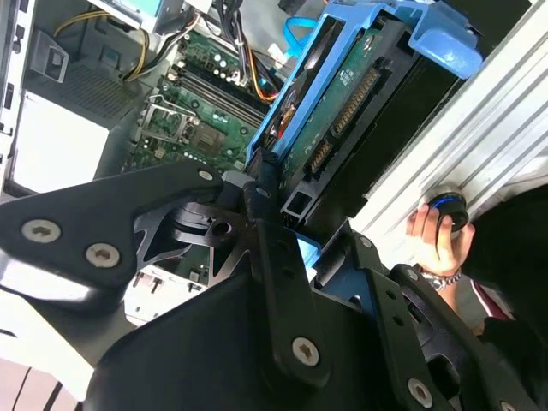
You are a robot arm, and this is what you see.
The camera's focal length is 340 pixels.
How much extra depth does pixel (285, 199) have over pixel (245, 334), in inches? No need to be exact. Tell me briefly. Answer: Around 2 in, I think.
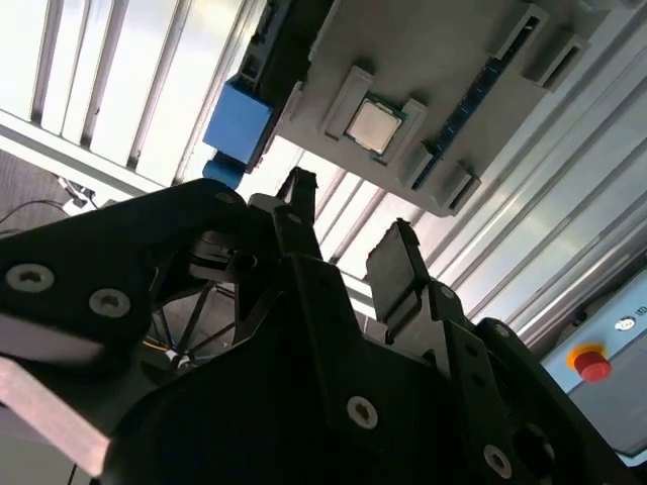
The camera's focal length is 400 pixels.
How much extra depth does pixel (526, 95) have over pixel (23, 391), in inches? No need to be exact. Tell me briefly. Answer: Around 9 in, I think.
